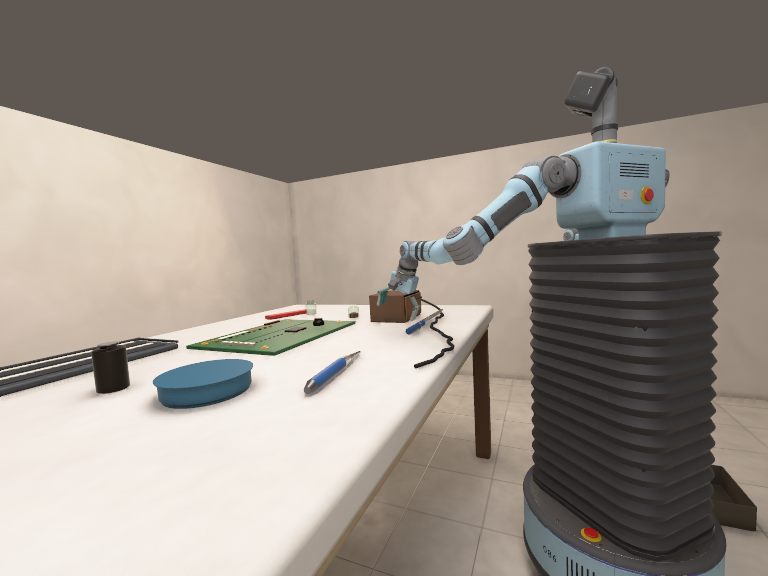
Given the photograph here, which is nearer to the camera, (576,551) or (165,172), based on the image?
(576,551)

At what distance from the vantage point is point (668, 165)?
228.6cm

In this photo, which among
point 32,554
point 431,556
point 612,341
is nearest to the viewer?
point 32,554

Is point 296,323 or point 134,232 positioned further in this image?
point 134,232

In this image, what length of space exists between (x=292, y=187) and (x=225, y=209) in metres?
0.855

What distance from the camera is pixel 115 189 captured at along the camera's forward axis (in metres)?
2.064

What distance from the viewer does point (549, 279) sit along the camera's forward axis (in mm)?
1033

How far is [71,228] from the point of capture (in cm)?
186.7

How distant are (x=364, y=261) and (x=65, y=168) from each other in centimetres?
206.9

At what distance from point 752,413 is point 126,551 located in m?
2.972

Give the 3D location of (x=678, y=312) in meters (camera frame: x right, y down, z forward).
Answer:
(0.686, 0.057, 0.822)

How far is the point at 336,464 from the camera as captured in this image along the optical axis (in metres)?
0.444

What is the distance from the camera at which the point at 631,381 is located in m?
0.849

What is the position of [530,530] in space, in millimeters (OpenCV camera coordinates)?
(449, 744, 1082)

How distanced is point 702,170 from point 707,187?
11.2 centimetres

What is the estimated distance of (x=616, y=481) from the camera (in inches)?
35.21

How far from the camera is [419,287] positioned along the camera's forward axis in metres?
3.045

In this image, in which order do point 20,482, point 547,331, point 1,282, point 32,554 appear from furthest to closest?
1. point 1,282
2. point 547,331
3. point 20,482
4. point 32,554

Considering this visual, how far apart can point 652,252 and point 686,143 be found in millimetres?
2113

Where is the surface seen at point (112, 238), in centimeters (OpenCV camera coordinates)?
(-157.3, -28.7, 204.5)

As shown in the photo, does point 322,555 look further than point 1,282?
No

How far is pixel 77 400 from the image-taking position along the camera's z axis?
28.34 inches

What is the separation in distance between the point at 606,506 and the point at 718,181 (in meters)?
2.318
